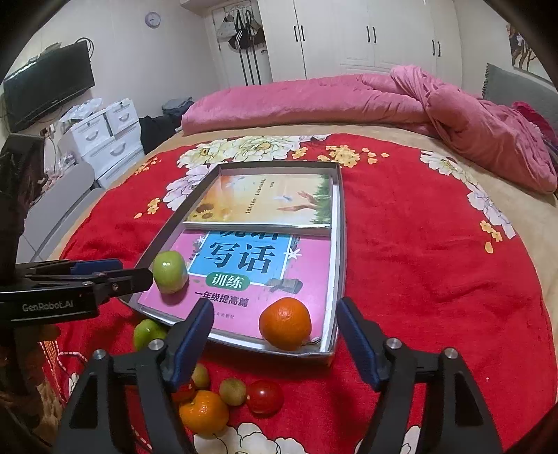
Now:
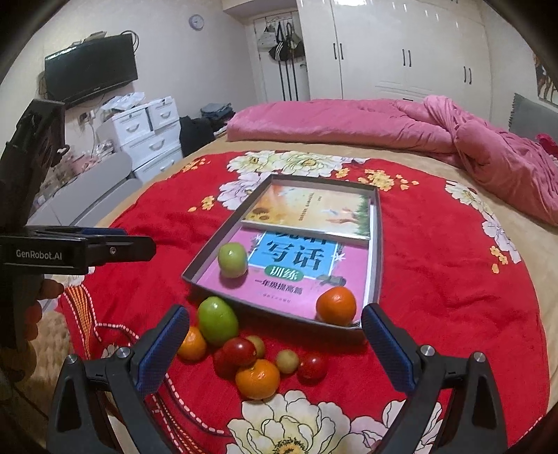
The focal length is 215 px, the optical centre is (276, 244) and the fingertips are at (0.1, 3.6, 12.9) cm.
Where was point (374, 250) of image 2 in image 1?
[337, 240]
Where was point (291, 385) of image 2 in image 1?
[243, 418]
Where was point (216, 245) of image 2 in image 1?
[156, 255]
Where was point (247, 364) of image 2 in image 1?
[187, 397]
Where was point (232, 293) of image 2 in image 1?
[172, 310]
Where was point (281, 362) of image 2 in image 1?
[225, 394]
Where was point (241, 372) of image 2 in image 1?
[182, 406]
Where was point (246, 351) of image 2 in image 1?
[180, 384]
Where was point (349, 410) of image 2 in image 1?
[312, 446]
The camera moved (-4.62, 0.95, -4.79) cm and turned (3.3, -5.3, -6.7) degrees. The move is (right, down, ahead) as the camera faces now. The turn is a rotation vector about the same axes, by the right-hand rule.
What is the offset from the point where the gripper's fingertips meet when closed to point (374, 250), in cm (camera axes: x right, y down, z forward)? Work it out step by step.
Same point in image 1: (337, 240)
Lens distortion: too large to triangulate
Depth by eye: about 27.5 cm
Right of the camera: about 13.5 cm
Down from the camera: about 0.9 cm
From the fingertips = (right, down, depth) - fingertips = (13.5, 0.9, 27.5) - (0.1, 3.6, 12.9) = (13.4, -2.7, 14.6) cm
Would closing now pinch that exact spot? no
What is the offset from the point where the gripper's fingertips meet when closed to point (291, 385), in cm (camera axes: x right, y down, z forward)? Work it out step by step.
Same point in image 1: (243, 418)
Lens distortion: too large to triangulate
Depth by eye: about 17.1 cm
Right of the camera: about 1.4 cm
Down from the camera: about 13.4 cm
From the fingertips = (right, down, depth) - fingertips = (1.4, 13.4, 17.1) - (0.1, 3.6, 12.9) = (1.3, 9.8, 4.2) cm
Would closing now pinch that exact spot? no
